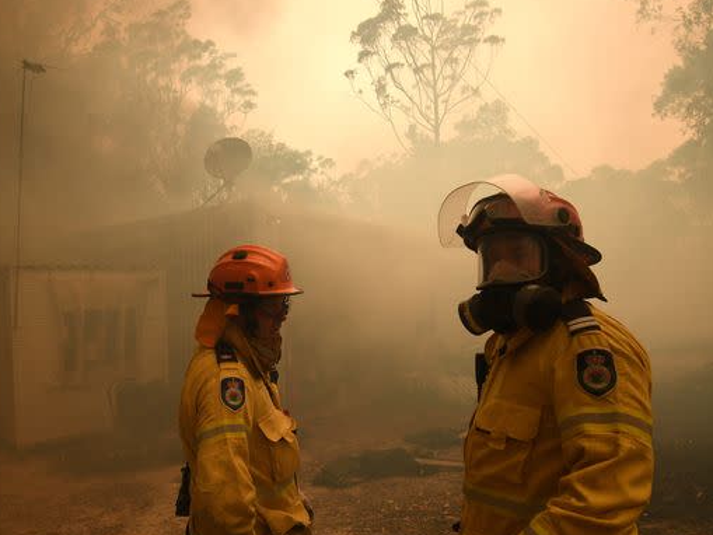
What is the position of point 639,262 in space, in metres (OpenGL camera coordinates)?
(17.53, 0.24, -35.63)

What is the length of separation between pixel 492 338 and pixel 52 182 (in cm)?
1989

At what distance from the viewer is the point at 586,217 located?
34987 millimetres

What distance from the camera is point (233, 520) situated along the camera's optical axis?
1789mm

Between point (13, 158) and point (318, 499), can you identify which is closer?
point (318, 499)

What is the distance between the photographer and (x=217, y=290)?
2362mm

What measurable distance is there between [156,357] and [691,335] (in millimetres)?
24782

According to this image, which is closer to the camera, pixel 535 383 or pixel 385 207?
pixel 535 383

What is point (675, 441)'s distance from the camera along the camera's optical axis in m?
8.54

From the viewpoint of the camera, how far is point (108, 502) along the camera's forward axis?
6603mm

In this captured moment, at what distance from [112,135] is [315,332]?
573 inches

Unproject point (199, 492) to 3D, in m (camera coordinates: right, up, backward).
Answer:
(-0.53, -0.76, -1.84)

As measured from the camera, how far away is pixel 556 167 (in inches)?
1524

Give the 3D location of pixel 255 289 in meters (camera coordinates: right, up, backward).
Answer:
(-0.42, -0.09, -2.31)

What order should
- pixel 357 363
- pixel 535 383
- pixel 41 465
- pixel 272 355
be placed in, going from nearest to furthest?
pixel 535 383
pixel 272 355
pixel 41 465
pixel 357 363

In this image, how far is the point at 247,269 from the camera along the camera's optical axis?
7.64 feet

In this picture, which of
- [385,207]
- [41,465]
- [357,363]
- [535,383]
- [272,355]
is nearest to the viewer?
[535,383]

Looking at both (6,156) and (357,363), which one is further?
(6,156)

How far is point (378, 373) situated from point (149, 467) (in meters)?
6.78

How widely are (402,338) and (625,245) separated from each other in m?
25.8

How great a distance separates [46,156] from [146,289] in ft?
35.9

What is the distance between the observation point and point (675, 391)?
40.8 feet

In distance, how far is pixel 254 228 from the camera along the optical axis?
10.4m
